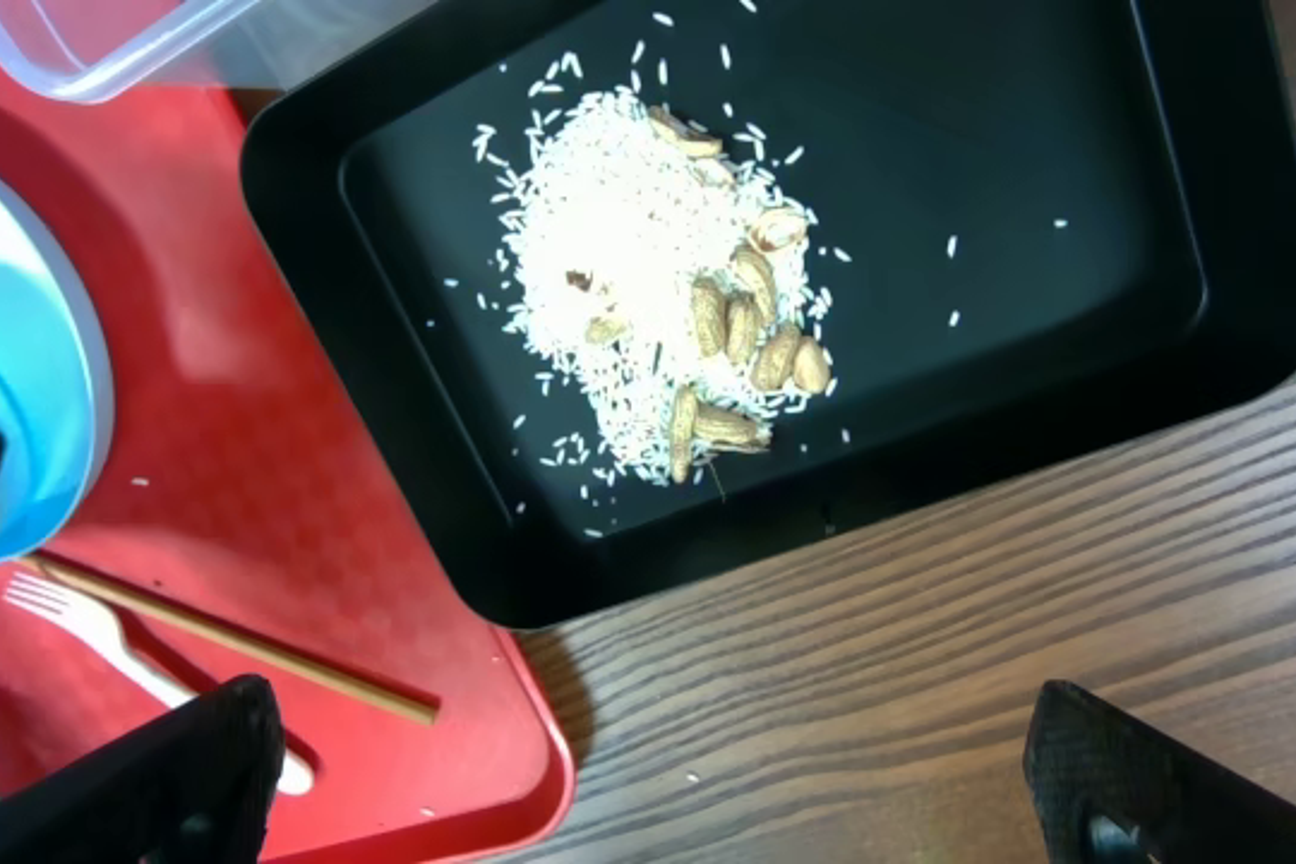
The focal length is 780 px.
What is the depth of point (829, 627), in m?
0.298
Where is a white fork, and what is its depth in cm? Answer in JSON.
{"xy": [39, 596], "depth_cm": 35.2}
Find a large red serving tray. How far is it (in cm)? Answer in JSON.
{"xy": [267, 531], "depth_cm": 32.4}
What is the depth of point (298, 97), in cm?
22.8
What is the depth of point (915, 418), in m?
0.265
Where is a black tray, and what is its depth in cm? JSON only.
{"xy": [992, 118], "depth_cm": 23.3}
